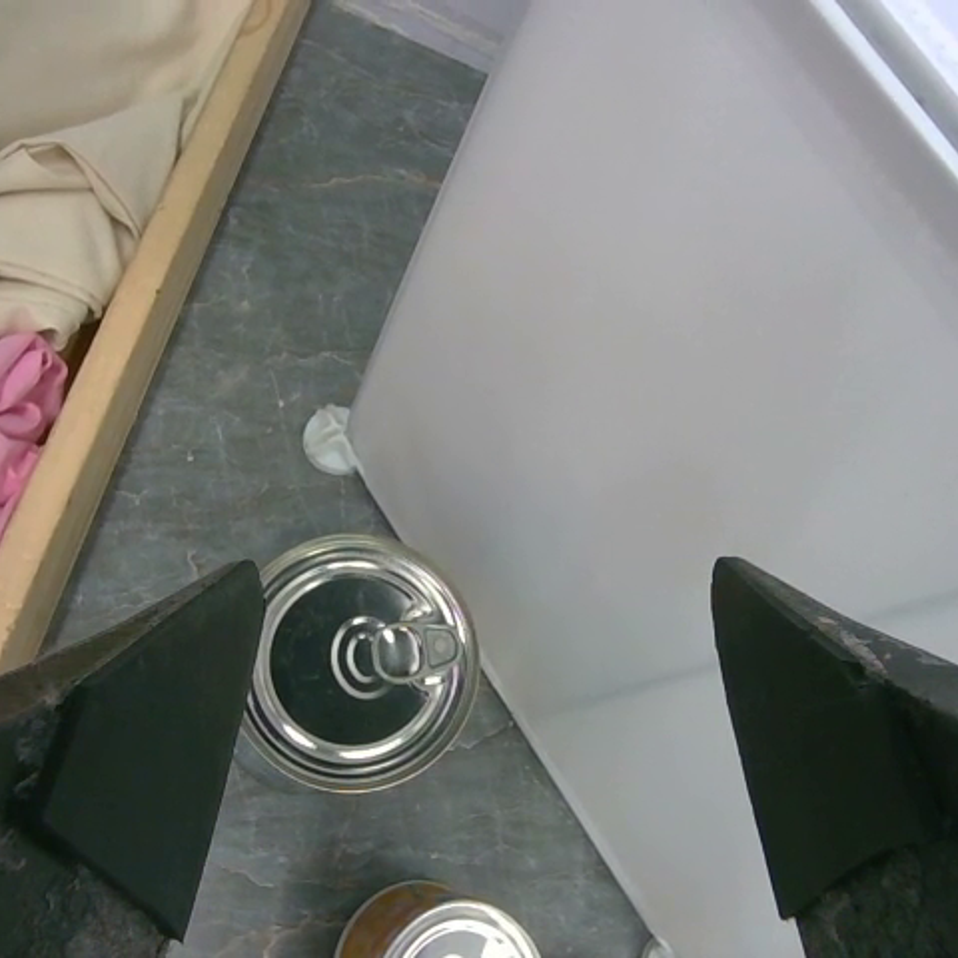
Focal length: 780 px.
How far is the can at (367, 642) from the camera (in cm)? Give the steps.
Actual size ≈ 8.3 cm
Opposite edges: (346, 791), (383, 540)
Size in the image = sqrt((383 - 346)^2 + (791 - 540)^2) = 254 px
Depth = focal length * actual size / size in the image = 780 * 8.3 / 254 = 25.5 cm
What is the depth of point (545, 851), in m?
0.36
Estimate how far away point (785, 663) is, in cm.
11.0
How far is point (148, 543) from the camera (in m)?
0.35
